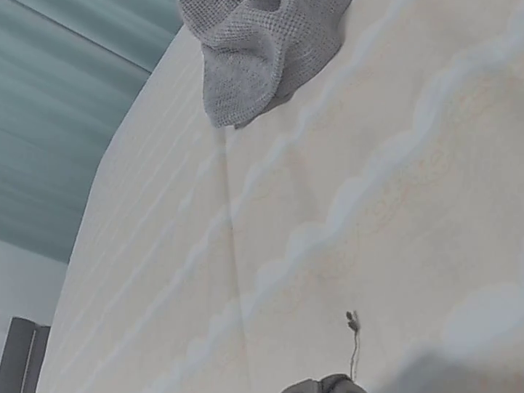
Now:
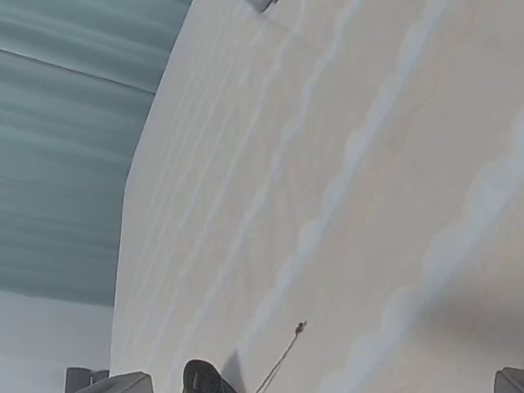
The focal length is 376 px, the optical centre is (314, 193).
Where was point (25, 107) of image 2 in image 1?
[18, 58]
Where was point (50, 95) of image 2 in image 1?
[45, 51]
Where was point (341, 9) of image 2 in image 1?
[271, 257]
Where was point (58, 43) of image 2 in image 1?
[62, 2]
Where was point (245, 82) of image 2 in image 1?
[186, 211]
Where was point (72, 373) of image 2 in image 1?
[16, 323]
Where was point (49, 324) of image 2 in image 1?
[6, 270]
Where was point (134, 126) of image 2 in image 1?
[124, 100]
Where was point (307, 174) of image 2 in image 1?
out of view
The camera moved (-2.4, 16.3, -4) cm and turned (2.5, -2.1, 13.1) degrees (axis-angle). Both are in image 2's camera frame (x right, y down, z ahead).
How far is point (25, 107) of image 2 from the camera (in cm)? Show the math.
Match in image 1: (18, 58)
Lens distortion: too large to triangulate
Estimated depth ≈ 142.7 cm
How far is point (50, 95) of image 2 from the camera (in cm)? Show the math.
Match in image 1: (45, 51)
Lens distortion: too large to triangulate
Estimated depth ≈ 143.9 cm
